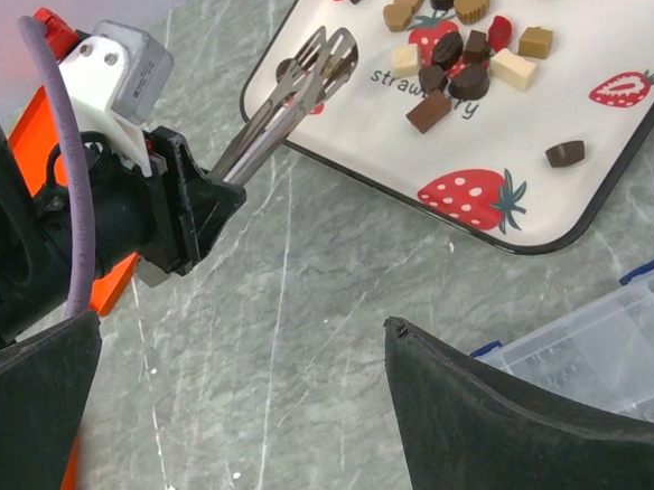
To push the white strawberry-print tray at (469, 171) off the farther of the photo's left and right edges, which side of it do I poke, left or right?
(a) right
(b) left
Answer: a
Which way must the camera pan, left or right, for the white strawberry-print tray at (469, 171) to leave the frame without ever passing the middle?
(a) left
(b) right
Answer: a
